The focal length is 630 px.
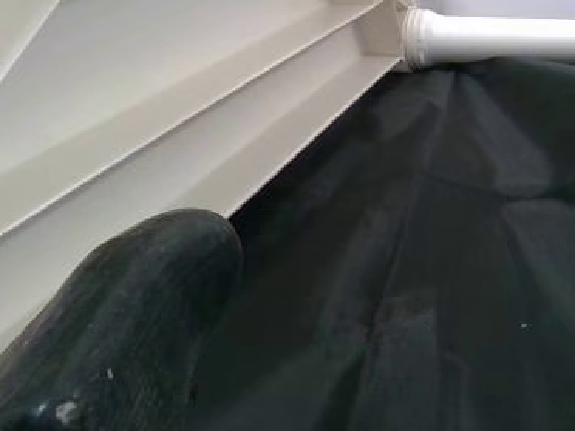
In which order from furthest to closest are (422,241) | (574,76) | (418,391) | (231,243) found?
(574,76) > (422,241) > (418,391) > (231,243)

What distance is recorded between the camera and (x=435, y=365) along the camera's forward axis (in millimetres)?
197

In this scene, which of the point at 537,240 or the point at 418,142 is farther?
the point at 418,142

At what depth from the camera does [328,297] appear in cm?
23.9

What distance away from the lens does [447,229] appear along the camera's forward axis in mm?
268

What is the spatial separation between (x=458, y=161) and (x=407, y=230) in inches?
2.99

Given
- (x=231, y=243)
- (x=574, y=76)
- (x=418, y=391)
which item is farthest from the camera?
(x=574, y=76)

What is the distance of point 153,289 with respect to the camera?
3.03 inches

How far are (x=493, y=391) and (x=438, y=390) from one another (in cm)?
1.6

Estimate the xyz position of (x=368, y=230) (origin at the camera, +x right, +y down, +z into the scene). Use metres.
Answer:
(0.036, 0.007, 0.277)

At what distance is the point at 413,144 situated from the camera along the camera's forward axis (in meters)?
0.351

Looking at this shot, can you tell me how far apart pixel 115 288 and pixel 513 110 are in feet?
1.158

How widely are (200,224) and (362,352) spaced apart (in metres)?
0.128

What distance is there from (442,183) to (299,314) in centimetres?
11.8

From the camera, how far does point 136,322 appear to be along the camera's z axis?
7.2cm

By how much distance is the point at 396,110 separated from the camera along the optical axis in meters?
0.401

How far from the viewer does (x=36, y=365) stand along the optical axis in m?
0.065

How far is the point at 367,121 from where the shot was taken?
0.387 metres

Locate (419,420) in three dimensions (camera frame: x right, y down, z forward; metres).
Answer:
(0.038, 0.058, 0.179)

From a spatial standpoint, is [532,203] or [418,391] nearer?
[418,391]

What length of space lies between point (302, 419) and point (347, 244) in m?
0.096

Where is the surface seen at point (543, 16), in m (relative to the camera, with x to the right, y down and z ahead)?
(0.217, -0.169, 0.501)

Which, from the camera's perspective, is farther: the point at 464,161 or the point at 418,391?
the point at 464,161
